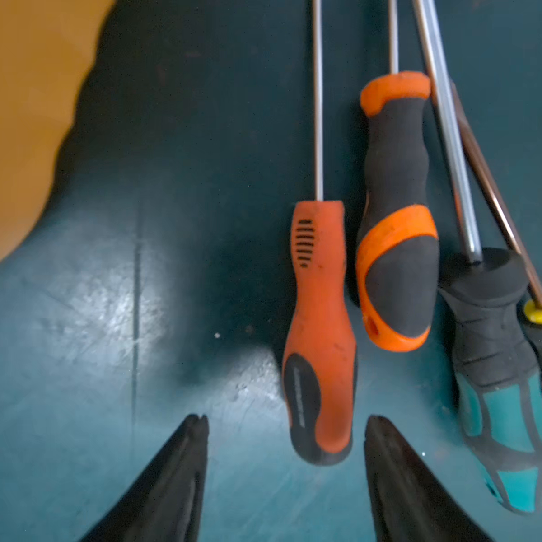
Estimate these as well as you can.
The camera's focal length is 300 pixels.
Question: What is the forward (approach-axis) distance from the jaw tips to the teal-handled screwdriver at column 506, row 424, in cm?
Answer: about 1.1 centimeters

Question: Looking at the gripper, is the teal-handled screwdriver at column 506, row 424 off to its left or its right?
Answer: right

